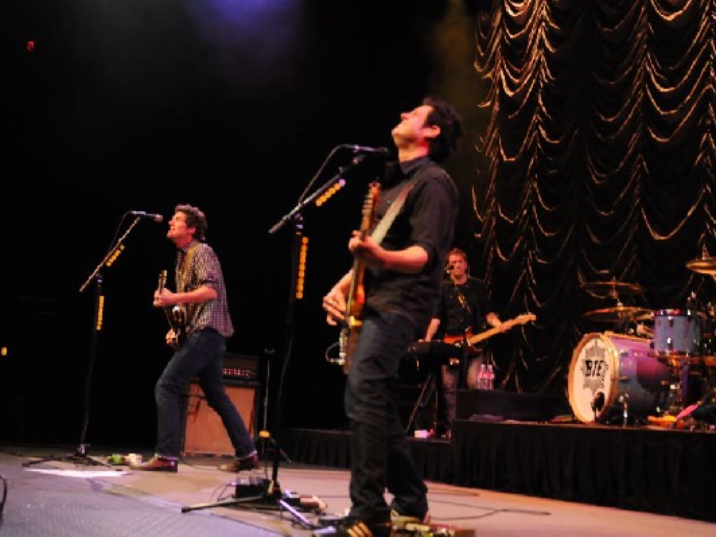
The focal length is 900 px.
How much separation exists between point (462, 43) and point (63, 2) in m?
5.49

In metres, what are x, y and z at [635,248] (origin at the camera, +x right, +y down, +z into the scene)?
(3.07, -0.22, 10.01)

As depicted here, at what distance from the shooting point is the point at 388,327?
3836mm

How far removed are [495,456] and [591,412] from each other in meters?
1.29

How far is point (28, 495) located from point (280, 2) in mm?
8583

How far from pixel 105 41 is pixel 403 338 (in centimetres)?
856

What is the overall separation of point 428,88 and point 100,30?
450 cm

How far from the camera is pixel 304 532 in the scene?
13.5 feet

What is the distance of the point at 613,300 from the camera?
33.3ft

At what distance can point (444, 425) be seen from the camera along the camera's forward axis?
10.0 m

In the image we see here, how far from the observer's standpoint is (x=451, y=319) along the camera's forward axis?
10.3 meters

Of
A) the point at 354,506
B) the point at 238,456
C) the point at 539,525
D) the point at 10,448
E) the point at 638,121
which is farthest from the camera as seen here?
the point at 638,121

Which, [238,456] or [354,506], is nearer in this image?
[354,506]

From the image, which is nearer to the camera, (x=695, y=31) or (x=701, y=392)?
(x=701, y=392)

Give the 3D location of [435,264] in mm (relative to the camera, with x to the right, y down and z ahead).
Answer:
(336, -17, 3929)

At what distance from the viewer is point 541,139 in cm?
1149

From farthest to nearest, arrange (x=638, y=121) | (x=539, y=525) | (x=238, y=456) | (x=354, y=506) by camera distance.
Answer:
(x=638, y=121) → (x=238, y=456) → (x=539, y=525) → (x=354, y=506)

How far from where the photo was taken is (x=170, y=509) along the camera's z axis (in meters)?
4.63

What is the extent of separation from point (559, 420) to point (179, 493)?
4784 mm

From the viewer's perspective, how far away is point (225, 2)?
37.9 ft

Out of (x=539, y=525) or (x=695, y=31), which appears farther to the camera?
(x=695, y=31)

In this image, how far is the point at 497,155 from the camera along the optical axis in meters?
12.2

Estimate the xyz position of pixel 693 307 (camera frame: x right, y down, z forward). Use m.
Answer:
(2.79, 0.32, 7.53)
